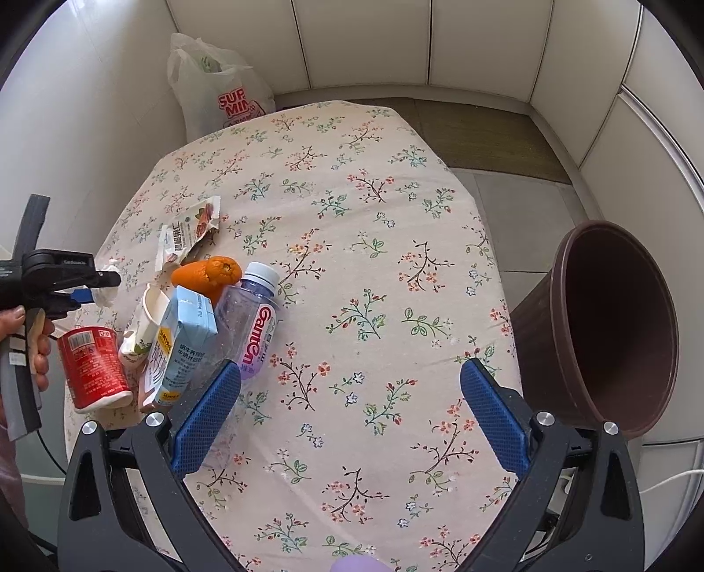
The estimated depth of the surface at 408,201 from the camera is 28.4 centimeters.
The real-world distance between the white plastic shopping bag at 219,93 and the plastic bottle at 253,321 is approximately 75.5 centimeters.
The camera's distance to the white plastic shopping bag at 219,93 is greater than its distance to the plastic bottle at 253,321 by 36.5 centimeters.
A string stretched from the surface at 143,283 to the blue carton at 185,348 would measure 19.6 centimeters.
